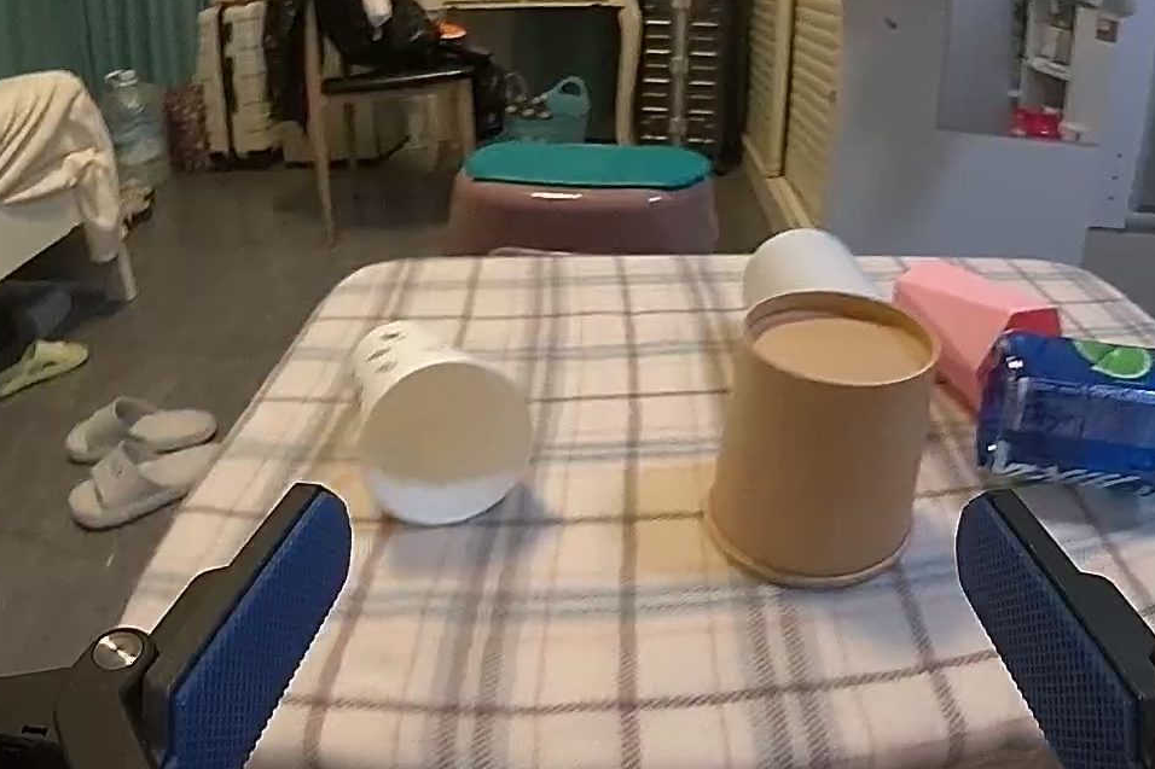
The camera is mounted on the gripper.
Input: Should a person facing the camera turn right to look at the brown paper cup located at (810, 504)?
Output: No.
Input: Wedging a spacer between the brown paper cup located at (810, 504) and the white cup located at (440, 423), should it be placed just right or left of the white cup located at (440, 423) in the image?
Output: Right.
